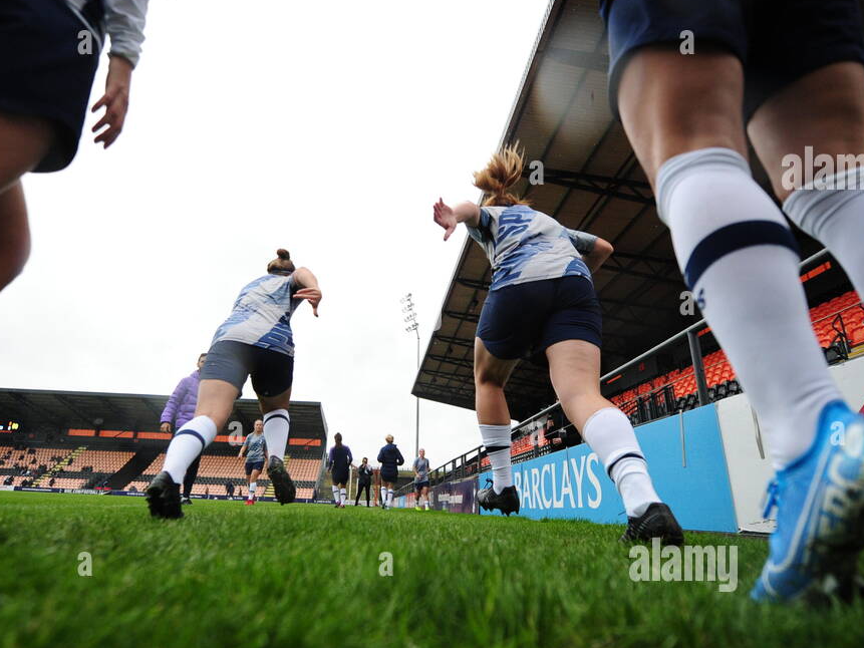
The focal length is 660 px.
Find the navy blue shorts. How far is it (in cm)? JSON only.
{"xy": [744, 10], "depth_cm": 99.1}
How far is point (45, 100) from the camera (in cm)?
109.4
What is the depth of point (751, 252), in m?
0.917
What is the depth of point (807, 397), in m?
0.853
